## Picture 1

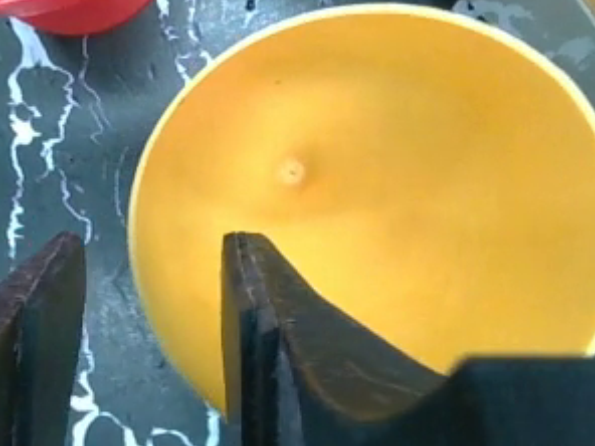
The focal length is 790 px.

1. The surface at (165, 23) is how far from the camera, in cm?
28.3 cm or so.
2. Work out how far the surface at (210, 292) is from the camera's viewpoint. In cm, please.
17.6 cm, roughly.
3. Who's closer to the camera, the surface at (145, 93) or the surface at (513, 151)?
Closer: the surface at (513, 151)
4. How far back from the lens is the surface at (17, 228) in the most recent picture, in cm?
Around 28.7 cm.
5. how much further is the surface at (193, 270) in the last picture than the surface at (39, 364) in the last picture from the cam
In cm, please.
It's 8.6 cm deeper.
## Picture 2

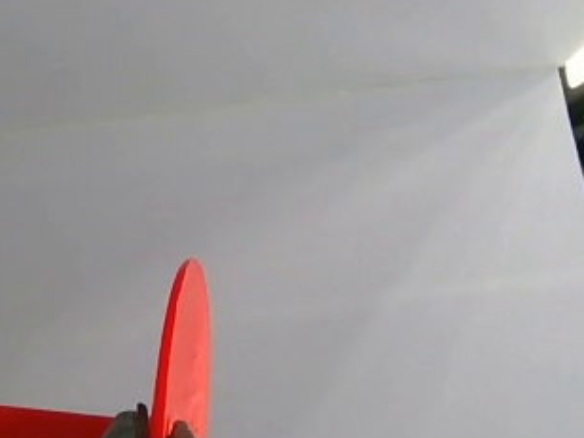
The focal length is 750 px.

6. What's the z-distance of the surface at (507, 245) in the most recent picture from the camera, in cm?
Roughly 87.0 cm.
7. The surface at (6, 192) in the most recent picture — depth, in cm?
Approximately 82.9 cm.
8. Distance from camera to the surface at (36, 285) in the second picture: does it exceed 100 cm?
No
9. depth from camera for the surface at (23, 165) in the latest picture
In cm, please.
83.7 cm or so.
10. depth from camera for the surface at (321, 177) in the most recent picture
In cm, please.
86.3 cm.
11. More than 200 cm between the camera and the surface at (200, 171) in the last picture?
No
